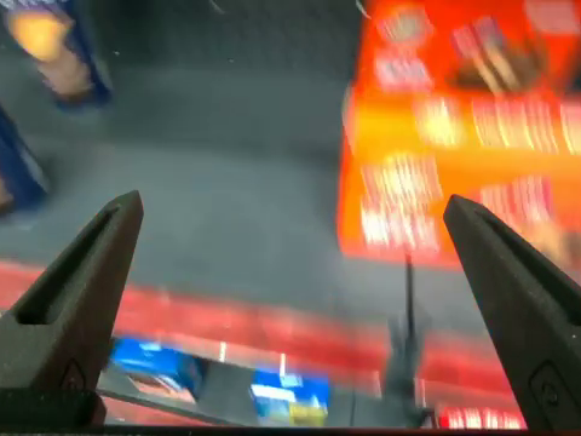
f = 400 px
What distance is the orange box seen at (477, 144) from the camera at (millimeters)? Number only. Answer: 215
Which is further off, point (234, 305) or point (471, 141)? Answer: point (234, 305)
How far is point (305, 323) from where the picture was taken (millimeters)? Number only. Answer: 265
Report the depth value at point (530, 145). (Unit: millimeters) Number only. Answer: 211
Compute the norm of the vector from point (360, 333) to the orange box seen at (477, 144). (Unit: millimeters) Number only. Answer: 133
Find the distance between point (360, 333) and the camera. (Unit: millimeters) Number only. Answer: 259
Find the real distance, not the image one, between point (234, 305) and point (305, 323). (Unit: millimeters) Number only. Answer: 51
